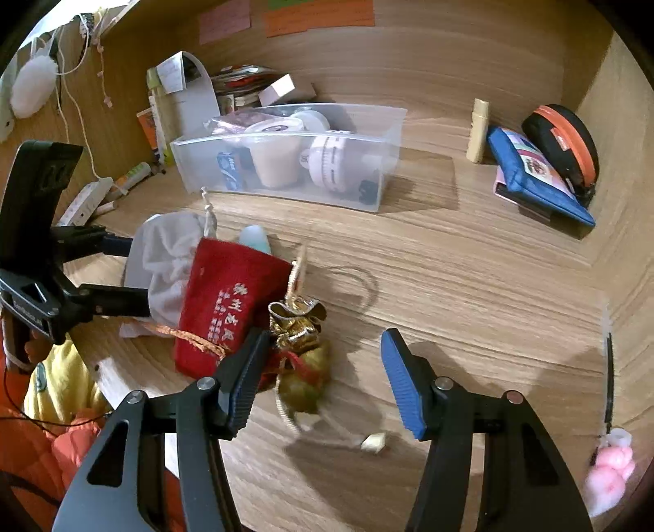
1. the camera and the cream tube at 478,131 less than 0.2 meters apart?
Options: Yes | No
No
2. Seen from the camera, which is farther off, the red pouch at 229,298 or the spot at pixel 319,173?
Options: the spot at pixel 319,173 | the red pouch at 229,298
the spot at pixel 319,173
3. depth of the gold-and-green gourd charm at 302,348
Options: 0.231 meters | 0.111 meters | 0.481 meters
0.111 meters
4. closer to camera: the spot at pixel 236,274 or the spot at pixel 178,143?
Options: the spot at pixel 236,274 | the spot at pixel 178,143
the spot at pixel 236,274
5. Less than 0.2 meters from the camera: is that where the spot at pixel 438,161 is?
Options: No | Yes
No
6. How far is the spot at pixel 236,401 from where the picture was taken?
Options: 0.067 meters | 0.322 meters | 0.147 meters
0.067 meters
7. Which of these two is further from the camera: the spot at pixel 528,334, the spot at pixel 131,406?
Options: the spot at pixel 131,406 | the spot at pixel 528,334
the spot at pixel 528,334
